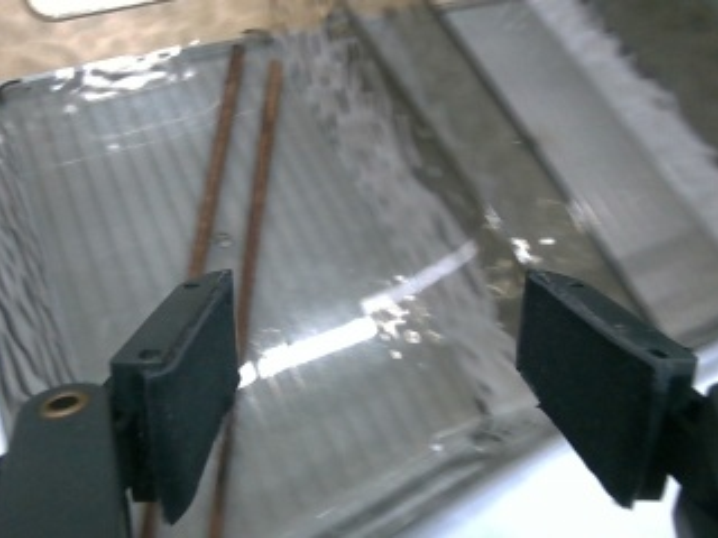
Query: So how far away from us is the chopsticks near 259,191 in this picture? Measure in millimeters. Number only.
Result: 236
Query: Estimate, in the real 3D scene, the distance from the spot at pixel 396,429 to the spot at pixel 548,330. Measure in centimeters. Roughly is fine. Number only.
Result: 12
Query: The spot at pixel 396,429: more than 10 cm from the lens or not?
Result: Yes.
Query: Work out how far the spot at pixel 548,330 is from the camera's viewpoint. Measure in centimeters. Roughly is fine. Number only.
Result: 9
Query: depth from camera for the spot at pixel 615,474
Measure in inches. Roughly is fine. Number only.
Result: 3
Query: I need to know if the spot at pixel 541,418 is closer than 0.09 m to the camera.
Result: No.
